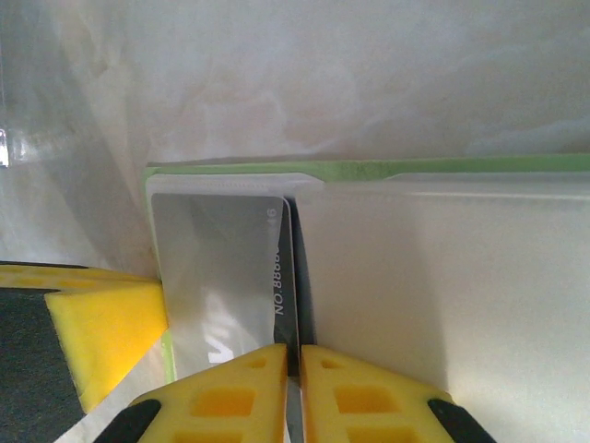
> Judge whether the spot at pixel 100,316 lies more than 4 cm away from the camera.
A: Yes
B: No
A: Yes
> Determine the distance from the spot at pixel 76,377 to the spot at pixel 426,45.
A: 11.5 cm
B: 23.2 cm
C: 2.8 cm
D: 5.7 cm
A: 11.5 cm
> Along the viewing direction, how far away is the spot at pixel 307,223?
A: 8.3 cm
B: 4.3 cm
A: 8.3 cm
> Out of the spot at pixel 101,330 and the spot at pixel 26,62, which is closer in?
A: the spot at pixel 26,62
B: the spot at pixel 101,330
B: the spot at pixel 101,330
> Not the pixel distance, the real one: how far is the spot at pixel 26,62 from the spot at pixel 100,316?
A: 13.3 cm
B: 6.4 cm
A: 13.3 cm
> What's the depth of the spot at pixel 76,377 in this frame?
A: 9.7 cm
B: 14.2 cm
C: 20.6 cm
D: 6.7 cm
A: 9.7 cm
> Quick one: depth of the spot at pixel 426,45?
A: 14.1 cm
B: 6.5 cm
B: 6.5 cm
